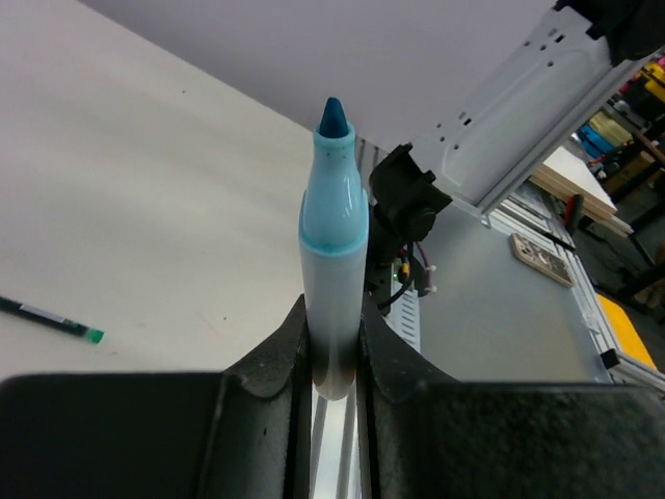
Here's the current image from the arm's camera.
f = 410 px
Operator: In this picture, how far from the camera is the surface at (x=617, y=375)?
Robot: 67 cm
Operator: In this picture, how far from the camera is the surface at (x=253, y=320)?
Robot: 40 cm
Operator: In this picture, how far from the camera is the surface at (x=347, y=200)?
Robot: 8 cm
Operator: In this picture, how far from the camera is the surface at (x=376, y=178)?
Robot: 47 cm
